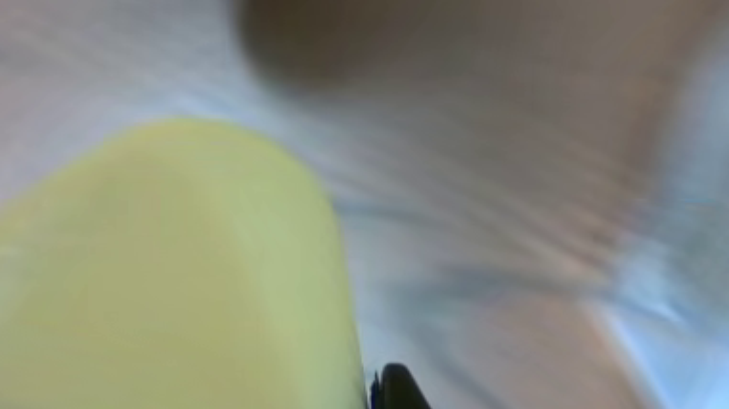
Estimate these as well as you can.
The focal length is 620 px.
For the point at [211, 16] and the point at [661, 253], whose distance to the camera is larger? the point at [661, 253]
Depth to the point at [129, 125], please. 23.0 cm
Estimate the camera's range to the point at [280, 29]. 22.4 cm
